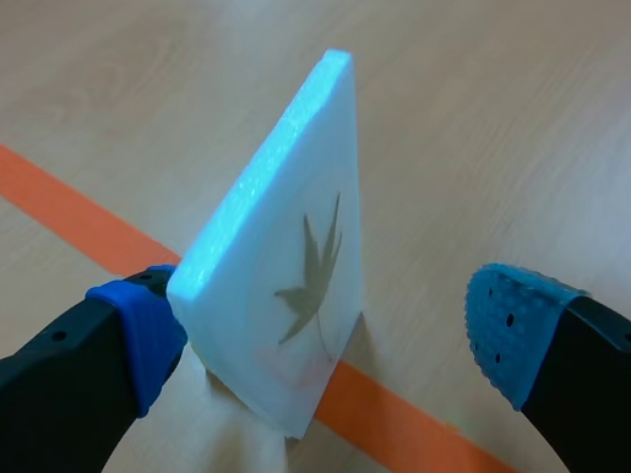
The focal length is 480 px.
the card located at (282, 287) depth from viewpoint (inches):
3.6
point (303, 471) depth from viewpoint (inches):
5.1
point (11, 267) depth from viewpoint (inches):
6.9
point (498, 348) depth from viewpoint (inches):
4.4
point (49, 113) depth from viewpoint (inches):
9.1
